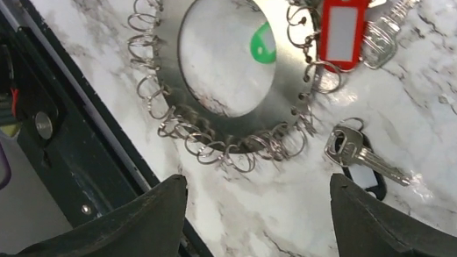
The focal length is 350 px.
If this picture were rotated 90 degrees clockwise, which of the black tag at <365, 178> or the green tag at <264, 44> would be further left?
The black tag.
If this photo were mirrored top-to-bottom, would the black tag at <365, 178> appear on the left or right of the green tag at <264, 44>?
Right.
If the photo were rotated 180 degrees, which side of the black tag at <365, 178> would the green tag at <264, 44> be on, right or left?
Right.
